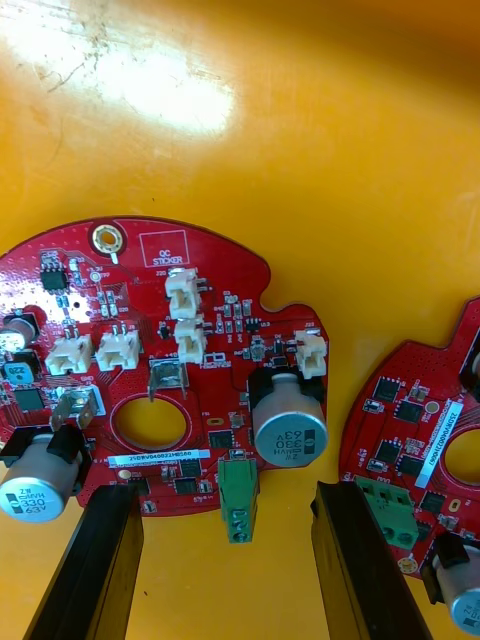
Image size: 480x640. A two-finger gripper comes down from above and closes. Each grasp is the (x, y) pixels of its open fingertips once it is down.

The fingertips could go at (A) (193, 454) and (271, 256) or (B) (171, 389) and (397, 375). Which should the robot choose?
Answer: B

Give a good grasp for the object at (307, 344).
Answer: [[200, 388], [366, 384]]

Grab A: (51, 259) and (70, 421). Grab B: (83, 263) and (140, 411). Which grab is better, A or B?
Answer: B

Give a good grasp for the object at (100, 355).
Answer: [[65, 259], [138, 416]]

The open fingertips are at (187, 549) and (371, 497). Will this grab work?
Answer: No

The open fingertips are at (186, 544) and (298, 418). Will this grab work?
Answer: No

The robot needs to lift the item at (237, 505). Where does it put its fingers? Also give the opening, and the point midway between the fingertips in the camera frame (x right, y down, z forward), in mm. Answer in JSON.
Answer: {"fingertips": [[180, 489], [291, 488]], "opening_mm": 32, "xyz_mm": [2, 51, 111]}

